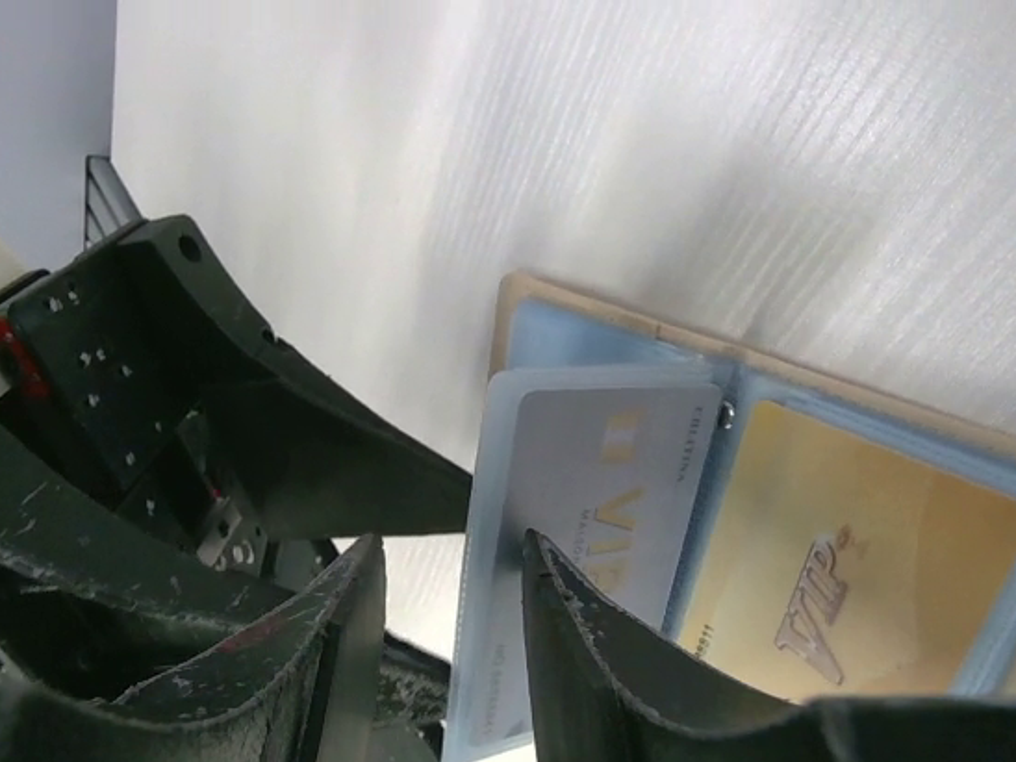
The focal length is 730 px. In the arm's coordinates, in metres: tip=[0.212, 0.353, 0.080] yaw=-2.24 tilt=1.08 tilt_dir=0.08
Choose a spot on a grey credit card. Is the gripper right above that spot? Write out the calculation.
Grey credit card: pixel (594, 464)
Where the gripper would land: (647, 506)
Gap right in the picture ≈ 0.016 m, after correcting for the viewing angle (in raw pixels, the point is left of the landing spot)
Gap up in the picture ≈ 0.017 m
Picture right, in the arm's axes = (cos(yaw), sin(yaw)) = (cos(-2.24), sin(-2.24)) = (-0.620, -0.784)
Picture up, in the arm's axes = (-sin(yaw), cos(yaw)) = (0.784, -0.620)
Move = gap right × picture right + gap up × picture up = 0.016 × (-0.620, -0.784) + 0.017 × (0.784, -0.620) = (0.003, -0.023) m
New position = tip + move = (0.212, 0.353) + (0.003, -0.023) = (0.215, 0.330) m
Distance to move = √(0.003² + (-0.023)²) = 0.023 m
Lined up (within 0.02 m)? 0.023 ≥ 0.02, so no
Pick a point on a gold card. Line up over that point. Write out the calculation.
Gold card: pixel (857, 564)
Where the gripper would land: (647, 506)
Gap right in the picture ≈ 0.054 m
Gap up in the picture ≈ -0.002 m
Picture right, in the arm's axes = (cos(yaw), sin(yaw)) = (cos(-2.24), sin(-2.24)) = (-0.620, -0.784)
Picture up, in the arm's axes = (-sin(yaw), cos(yaw)) = (0.784, -0.620)
Move = gap right × picture right + gap up × picture up = 0.054 × (-0.620, -0.784) + (-0.002) × (0.784, -0.620) = (-0.035, -0.041) m
New position = tip + move = (0.212, 0.353) + (-0.035, -0.041) = (0.177, 0.312) m
Distance to move = √((-0.035)² + (-0.041)²) = 0.054 m
Lined up before the move (within 0.02 m)? 0.054 ≥ 0.02, so no
